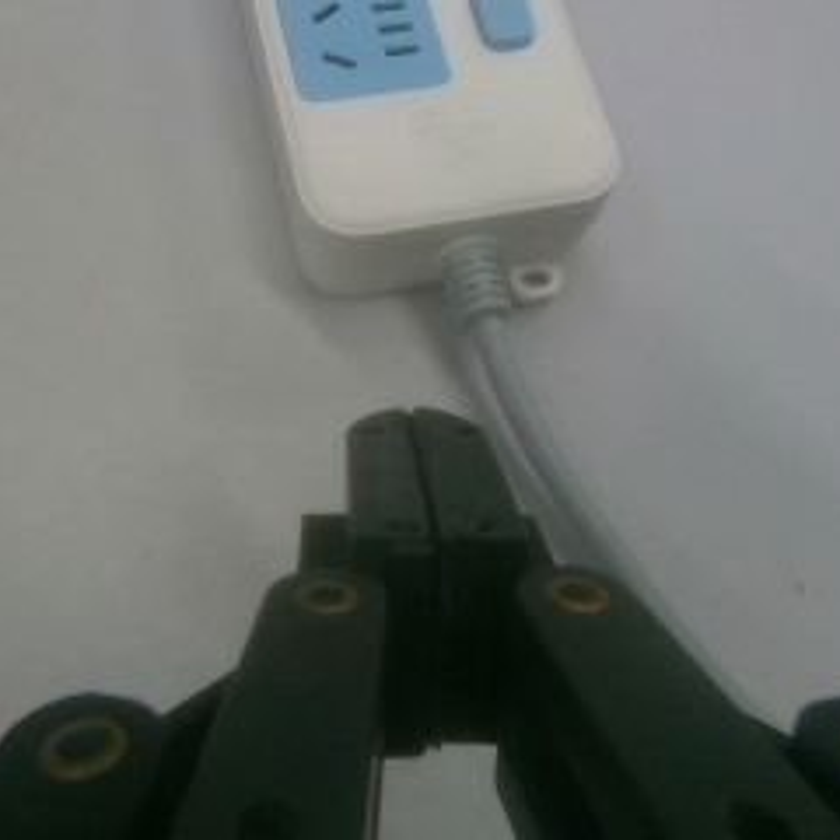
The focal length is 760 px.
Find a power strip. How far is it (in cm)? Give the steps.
Pixel: (442, 141)
Edges: (278, 150), (614, 150)
Size in pixels = 614 - 278 = 336 px
Actual size ≈ 7.2 cm
Depth = focal length · actual size / size in pixels = 760 · 7.2 / 336 = 16.3 cm
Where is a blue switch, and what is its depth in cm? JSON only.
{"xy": [498, 40], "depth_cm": 16.8}
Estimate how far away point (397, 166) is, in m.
0.158
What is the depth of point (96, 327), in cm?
17.5
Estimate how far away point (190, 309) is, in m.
0.178
